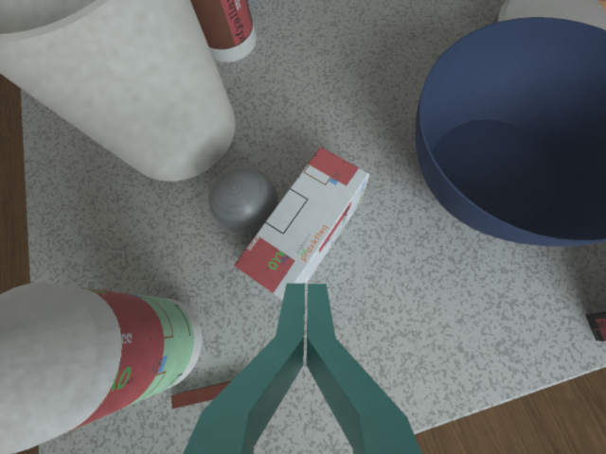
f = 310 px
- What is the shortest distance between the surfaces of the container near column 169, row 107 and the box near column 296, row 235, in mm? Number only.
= 85
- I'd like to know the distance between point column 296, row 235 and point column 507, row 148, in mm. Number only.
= 193
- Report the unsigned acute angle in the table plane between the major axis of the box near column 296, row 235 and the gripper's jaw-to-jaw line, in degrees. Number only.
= 57
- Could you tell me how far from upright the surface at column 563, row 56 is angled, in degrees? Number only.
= 14
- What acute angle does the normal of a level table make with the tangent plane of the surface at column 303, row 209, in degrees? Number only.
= 90
